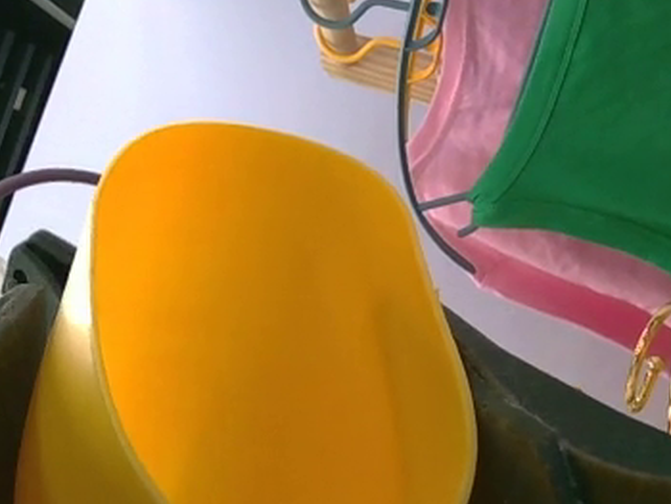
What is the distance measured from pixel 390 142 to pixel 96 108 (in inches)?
14.59

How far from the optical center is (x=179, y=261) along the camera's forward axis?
0.154m

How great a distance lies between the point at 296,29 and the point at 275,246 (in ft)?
2.567

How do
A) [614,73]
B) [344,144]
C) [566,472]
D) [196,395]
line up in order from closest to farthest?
1. [566,472]
2. [196,395]
3. [614,73]
4. [344,144]

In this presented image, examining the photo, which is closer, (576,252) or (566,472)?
(566,472)

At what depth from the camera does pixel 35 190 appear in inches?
35.79

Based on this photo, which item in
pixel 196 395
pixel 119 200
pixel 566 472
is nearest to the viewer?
pixel 566 472

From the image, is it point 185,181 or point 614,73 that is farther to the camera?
point 614,73

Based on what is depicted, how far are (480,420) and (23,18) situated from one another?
9.536 ft

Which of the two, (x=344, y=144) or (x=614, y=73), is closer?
(x=614, y=73)

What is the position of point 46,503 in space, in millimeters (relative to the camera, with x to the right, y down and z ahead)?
(-42, 37, 107)

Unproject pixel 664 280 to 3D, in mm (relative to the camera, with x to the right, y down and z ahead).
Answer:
(269, 23, 646)

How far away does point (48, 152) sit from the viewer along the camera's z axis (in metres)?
0.916

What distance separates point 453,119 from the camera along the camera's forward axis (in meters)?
0.656

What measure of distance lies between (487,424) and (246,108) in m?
0.831

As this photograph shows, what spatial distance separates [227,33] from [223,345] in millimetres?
797

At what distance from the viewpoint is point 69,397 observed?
3.99 inches

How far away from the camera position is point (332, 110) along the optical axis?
88.1 centimetres

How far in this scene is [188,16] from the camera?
905mm

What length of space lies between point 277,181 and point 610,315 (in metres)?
0.597

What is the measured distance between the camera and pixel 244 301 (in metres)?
0.161

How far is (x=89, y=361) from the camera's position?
3.87 inches

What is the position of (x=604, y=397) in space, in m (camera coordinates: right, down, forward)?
(0.286, 0.155, 0.842)
